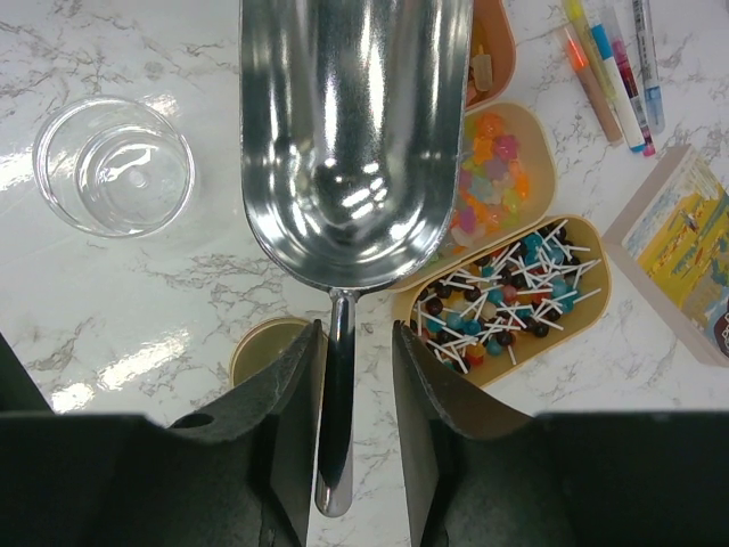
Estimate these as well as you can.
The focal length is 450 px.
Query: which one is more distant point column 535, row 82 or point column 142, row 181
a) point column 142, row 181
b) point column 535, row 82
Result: b)
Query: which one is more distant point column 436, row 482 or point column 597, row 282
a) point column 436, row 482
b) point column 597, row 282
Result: b)
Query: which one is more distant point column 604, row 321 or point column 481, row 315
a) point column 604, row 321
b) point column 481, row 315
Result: a)
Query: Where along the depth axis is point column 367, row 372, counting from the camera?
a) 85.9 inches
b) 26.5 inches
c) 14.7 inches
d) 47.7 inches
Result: c)
